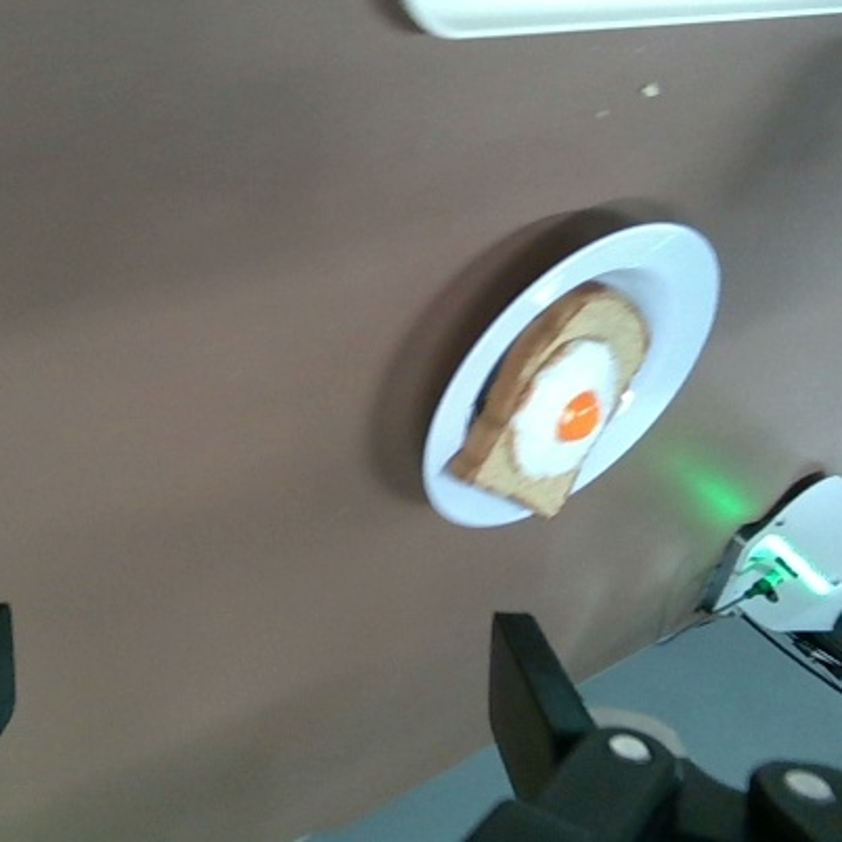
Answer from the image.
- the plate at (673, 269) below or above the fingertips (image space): above
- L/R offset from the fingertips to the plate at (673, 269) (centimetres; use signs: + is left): -22.2
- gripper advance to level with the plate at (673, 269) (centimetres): 30.9
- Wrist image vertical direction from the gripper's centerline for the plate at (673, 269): up
